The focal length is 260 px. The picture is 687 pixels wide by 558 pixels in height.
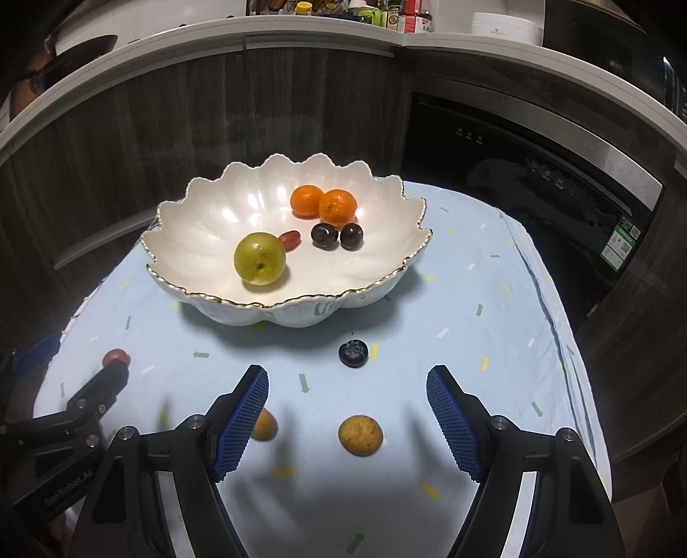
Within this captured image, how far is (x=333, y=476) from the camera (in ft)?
0.453

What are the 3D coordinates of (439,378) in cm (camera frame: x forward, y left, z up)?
(10.1, -3.8, -3.4)

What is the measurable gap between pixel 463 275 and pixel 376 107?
21.00 inches

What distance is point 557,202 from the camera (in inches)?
12.95

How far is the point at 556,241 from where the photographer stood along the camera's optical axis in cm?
36.2

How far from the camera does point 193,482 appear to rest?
0.047m

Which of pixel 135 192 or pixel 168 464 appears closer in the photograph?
pixel 168 464

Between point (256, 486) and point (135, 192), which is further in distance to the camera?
point (135, 192)

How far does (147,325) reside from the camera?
0.202m

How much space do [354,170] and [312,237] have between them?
125 mm

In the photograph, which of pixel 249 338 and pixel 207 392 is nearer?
pixel 207 392

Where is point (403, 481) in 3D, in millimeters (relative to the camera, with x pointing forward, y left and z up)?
(136, -36, -119)

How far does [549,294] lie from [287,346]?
1.003ft

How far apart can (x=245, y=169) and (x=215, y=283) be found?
0.600 ft

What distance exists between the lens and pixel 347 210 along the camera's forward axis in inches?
11.56

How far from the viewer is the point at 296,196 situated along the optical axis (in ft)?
1.027

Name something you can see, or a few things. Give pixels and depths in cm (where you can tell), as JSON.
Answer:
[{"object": "blueberry", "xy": [354, 352], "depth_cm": 19.4}, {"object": "white scalloped bowl", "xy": [206, 214], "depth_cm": 28.6}, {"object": "oven", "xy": [536, 171], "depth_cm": 34.3}, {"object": "red grape", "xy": [290, 238]}, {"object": "green plum", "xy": [259, 258], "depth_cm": 21.6}]

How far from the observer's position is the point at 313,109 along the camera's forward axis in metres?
0.489
